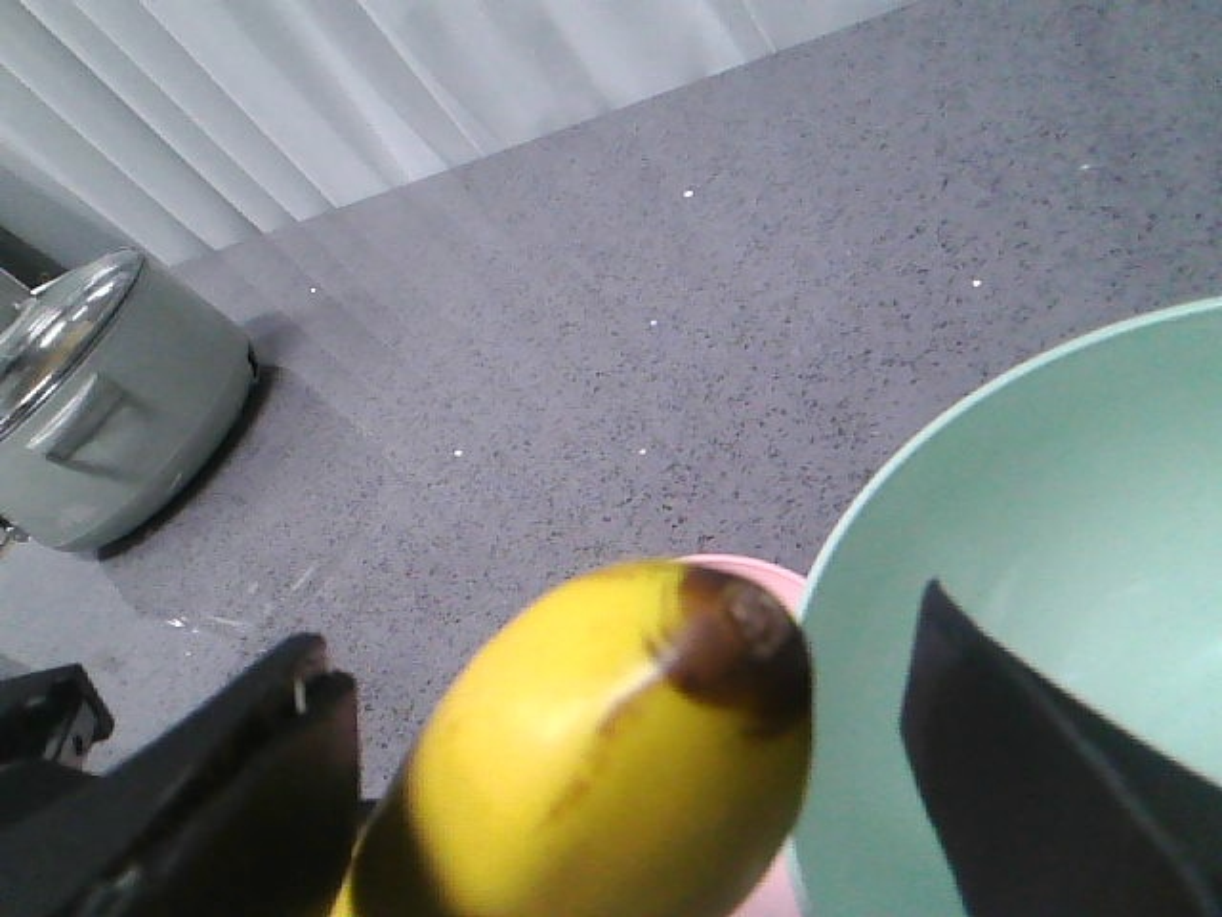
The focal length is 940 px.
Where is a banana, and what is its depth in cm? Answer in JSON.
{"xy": [613, 763], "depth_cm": 8.3}
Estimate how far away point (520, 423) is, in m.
0.568
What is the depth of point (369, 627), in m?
0.525
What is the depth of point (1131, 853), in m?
0.068
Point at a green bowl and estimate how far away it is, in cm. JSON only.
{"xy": [1058, 497], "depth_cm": 26.5}
